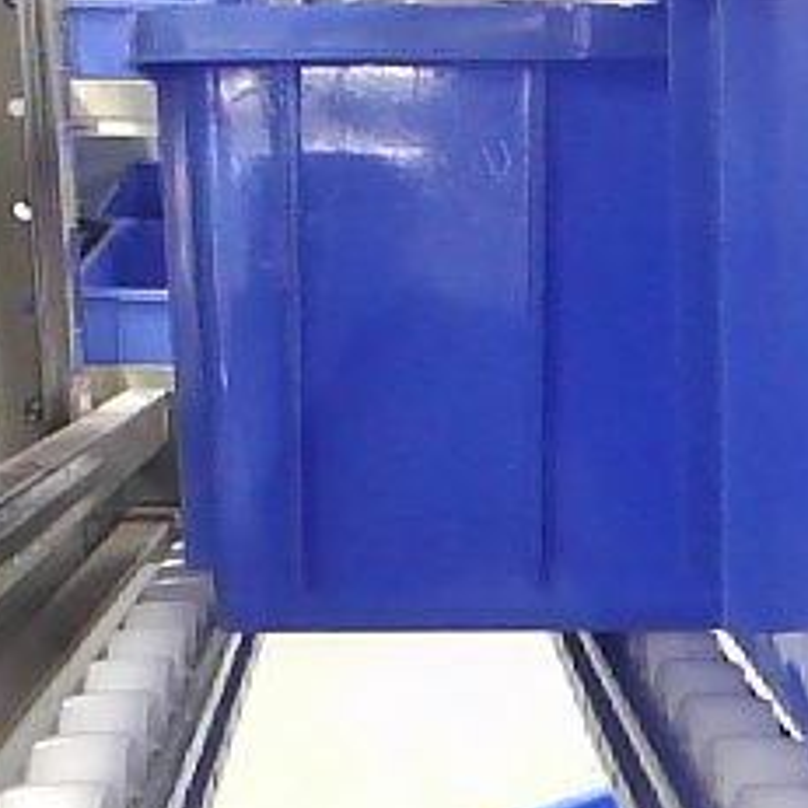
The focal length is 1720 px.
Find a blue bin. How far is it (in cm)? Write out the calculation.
Pixel: (449, 424)
Opposite edges: (426, 4), (432, 623)
Span in the image = √((432 - 426)² + (623 - 4)²) = 619 px
Physical span ≈ 17.9 cm
Distance = focal length × physical span / span in the image = 1720 × 17.9 / 619 = 49.7 cm
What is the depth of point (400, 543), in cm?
52.4
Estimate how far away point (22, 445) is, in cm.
87.4
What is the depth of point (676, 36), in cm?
47.1
